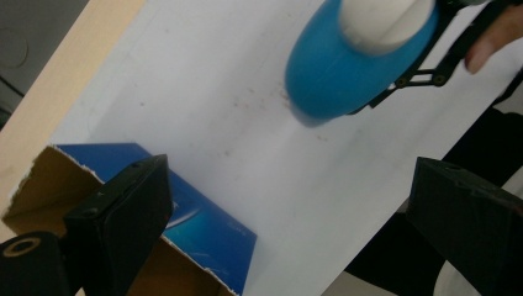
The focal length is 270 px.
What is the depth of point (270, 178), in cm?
41.7
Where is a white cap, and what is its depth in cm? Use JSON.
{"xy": [380, 22], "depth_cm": 10.5}
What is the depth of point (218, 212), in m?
0.404
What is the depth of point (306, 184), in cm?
41.4
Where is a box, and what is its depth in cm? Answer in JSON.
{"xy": [199, 262], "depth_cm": 26.6}
